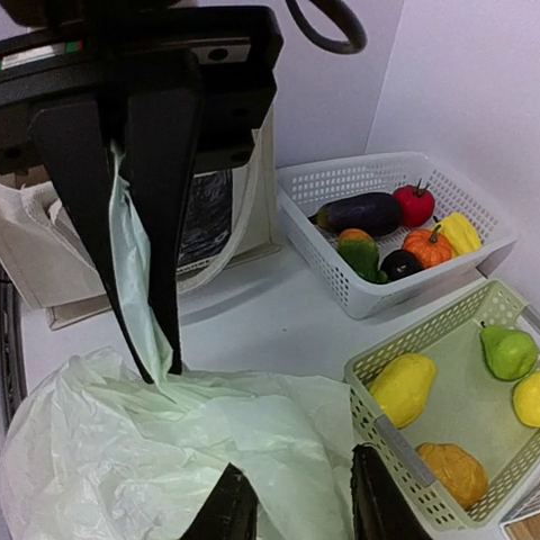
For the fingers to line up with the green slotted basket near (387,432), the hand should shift 8 cm right.
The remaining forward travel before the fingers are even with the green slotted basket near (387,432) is 16 cm.
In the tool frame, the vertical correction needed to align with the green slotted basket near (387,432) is 19 cm down.
